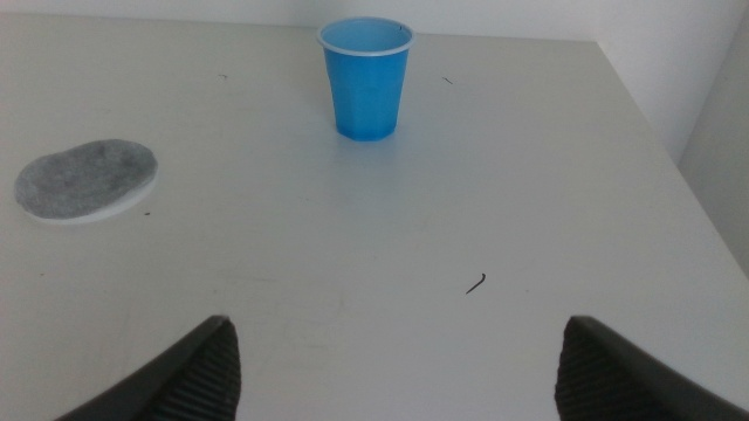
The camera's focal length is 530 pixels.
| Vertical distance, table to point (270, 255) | 0 centimetres |
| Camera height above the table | 23 centimetres |
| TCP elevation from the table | 13 centimetres |
